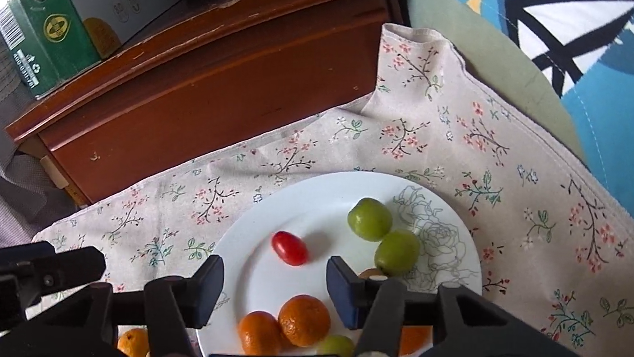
The estimated width of the red tomato is 0.8 inches.
Checking the small orange at (x=304, y=317) against the green fruit at (x=369, y=219), the farther from the camera turns out to be the green fruit.
For the red tomato versus the smooth white plate, closer to the camera is the red tomato.
Physically, the red tomato is about 1.2 inches in length.
In the real scene, the smooth white plate at (x=311, y=209) and the small orange at (x=304, y=317) are separated by 4.4 inches, point to point.
